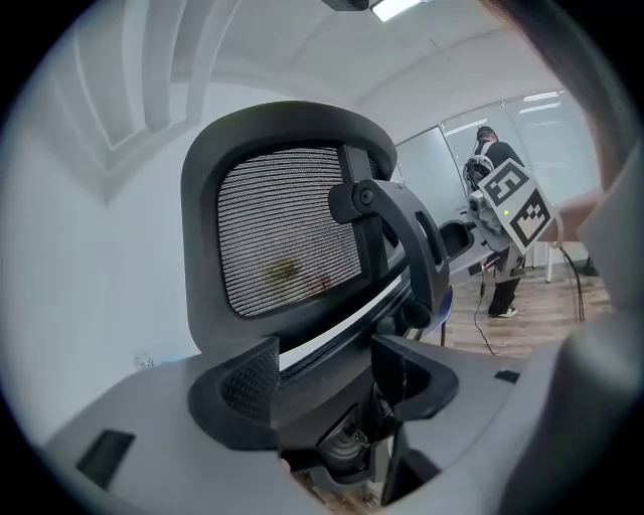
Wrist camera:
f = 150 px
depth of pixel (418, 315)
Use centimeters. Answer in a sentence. Its depth is about 9 cm.
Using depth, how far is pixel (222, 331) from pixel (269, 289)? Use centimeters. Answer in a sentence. My estimate is 4 cm.
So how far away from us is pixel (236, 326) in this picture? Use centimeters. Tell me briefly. Looks like 8 cm.
